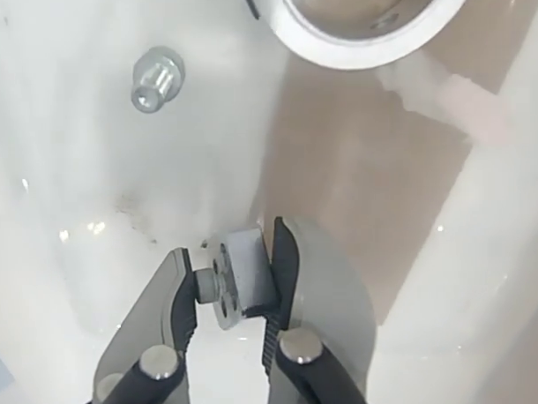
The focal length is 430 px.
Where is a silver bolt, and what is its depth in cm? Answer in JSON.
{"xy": [157, 77], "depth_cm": 11.3}
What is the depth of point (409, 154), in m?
0.13
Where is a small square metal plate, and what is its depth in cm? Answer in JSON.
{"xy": [242, 263], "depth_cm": 11.8}
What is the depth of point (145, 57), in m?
0.11
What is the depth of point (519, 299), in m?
0.17
